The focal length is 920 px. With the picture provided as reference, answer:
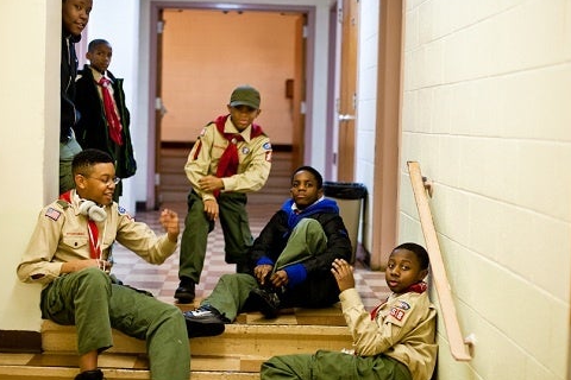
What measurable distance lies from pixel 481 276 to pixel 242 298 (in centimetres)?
149

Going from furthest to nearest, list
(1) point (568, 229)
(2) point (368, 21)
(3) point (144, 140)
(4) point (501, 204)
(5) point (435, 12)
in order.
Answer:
(3) point (144, 140)
(2) point (368, 21)
(5) point (435, 12)
(4) point (501, 204)
(1) point (568, 229)

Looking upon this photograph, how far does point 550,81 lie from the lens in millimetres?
2376

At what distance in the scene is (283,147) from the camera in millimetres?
13112

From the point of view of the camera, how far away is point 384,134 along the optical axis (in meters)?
5.63

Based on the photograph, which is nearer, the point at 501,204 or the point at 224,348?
the point at 501,204

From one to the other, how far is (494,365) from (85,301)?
158 centimetres

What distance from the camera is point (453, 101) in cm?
329

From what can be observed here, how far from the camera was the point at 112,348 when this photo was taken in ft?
12.7

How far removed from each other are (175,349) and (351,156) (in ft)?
11.6

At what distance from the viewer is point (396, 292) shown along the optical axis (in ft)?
11.7

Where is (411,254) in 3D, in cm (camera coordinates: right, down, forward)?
(48, 25, 354)

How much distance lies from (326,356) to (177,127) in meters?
10.0

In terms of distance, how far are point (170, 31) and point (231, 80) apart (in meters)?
1.12

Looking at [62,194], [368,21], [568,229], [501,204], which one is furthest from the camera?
[368,21]

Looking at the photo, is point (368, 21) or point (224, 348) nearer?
point (224, 348)

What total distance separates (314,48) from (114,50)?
7.27ft

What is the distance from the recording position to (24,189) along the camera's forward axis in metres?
3.81

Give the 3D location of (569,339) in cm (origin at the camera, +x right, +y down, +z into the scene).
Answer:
(62, 33, 201)

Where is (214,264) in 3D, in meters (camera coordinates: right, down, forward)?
(-0.44, 0.46, 5.75)

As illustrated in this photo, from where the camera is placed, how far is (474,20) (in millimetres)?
3052

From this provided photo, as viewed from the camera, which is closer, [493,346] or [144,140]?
[493,346]

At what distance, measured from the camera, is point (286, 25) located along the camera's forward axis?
1342 centimetres
